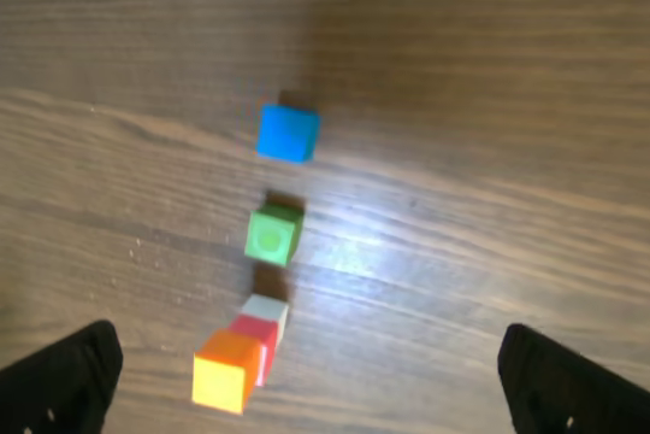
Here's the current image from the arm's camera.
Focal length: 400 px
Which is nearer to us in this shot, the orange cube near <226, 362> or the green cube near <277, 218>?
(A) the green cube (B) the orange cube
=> B
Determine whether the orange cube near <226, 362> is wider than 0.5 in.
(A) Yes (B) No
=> A
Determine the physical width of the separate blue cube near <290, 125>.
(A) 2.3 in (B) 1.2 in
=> B
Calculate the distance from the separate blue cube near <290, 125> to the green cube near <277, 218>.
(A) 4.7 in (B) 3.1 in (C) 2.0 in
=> C
